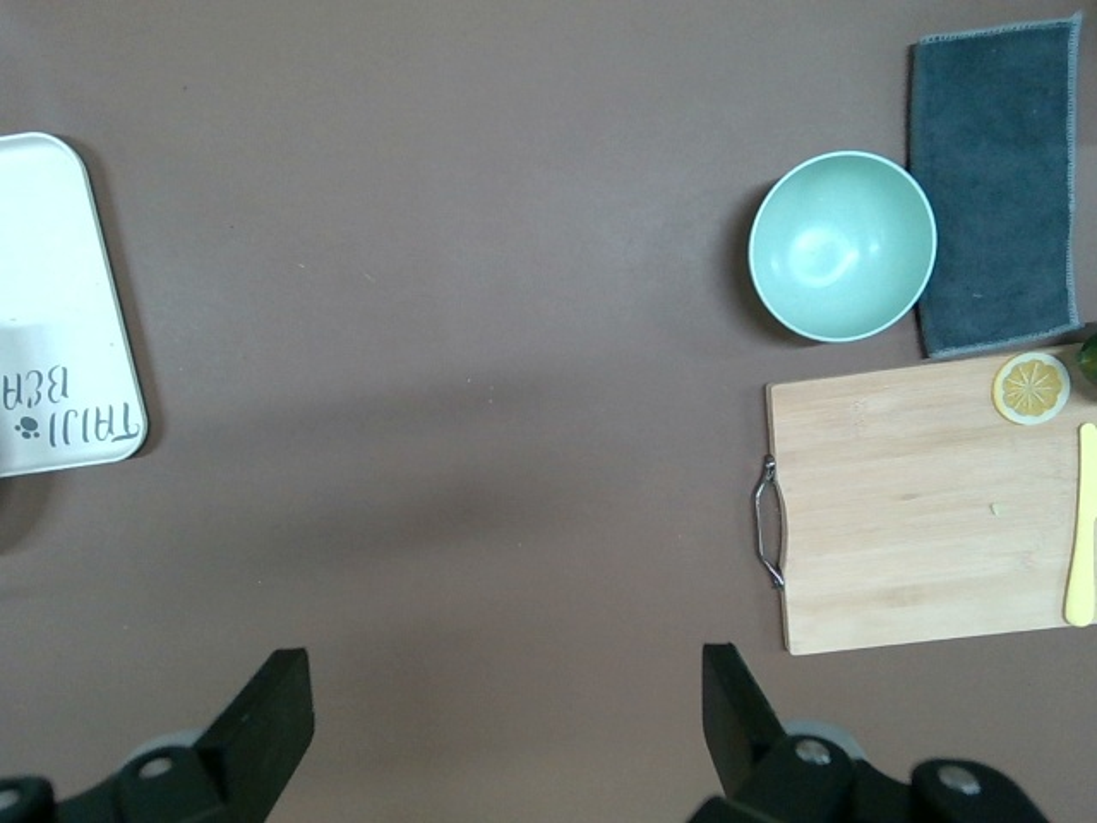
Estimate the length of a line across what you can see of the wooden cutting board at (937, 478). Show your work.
Physical span ~ 23.5 cm
Edge pixels: (925, 365), (954, 636)
Span in pixels = sqrt((954 - 925)**2 + (636 - 365)**2) = 273 px
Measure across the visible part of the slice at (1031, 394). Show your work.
Physical span ~ 5.8 cm
Edge pixels: (1031, 352), (1031, 424)
Span in pixels = 424 - 352 = 72 px
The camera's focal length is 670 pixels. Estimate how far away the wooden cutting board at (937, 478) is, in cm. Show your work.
Depth = focal length * physical span / span in pixels = 670 * 23.5 / 273 = 57.7 cm
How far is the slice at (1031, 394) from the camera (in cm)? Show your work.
Depth = focal length * physical span / span in pixels = 670 * 5.8 / 72 = 54.0 cm
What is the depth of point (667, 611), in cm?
57.4
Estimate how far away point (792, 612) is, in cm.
56.2
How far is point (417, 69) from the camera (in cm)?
51.0
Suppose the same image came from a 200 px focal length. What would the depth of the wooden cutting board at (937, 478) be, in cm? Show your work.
Depth = focal length * physical span / span in pixels = 200 * 23.5 / 273 = 17.2 cm
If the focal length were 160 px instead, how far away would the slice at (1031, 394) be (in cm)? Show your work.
Depth = focal length * physical span / span in pixels = 160 * 5.8 / 72 = 12.9 cm
